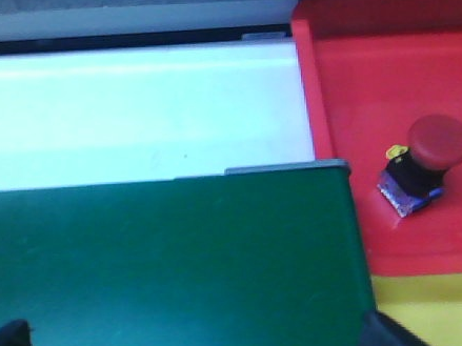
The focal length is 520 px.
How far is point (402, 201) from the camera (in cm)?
36.9
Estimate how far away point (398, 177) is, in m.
0.359
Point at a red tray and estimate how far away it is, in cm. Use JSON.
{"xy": [388, 60], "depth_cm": 43.4}
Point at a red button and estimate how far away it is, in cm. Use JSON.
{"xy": [440, 141], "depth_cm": 31.9}
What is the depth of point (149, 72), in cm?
44.5
